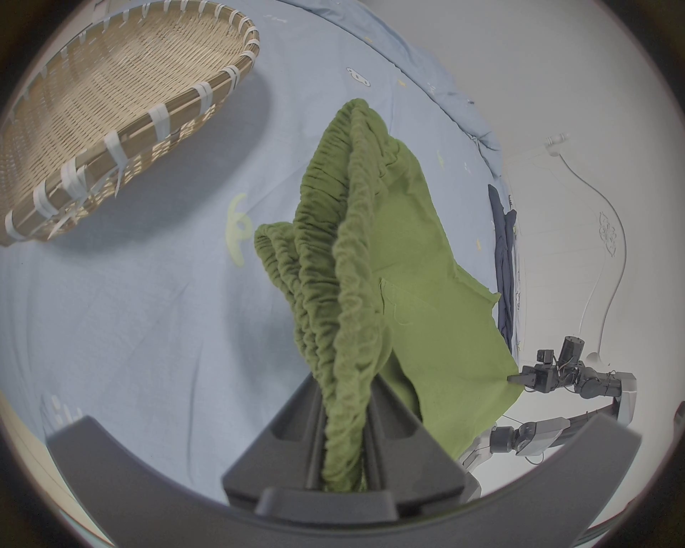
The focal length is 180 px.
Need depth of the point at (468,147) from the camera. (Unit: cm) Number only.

50.9

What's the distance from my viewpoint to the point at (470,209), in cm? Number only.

40.0

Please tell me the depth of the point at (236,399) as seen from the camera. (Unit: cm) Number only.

11.5

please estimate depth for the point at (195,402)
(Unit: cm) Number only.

9.7

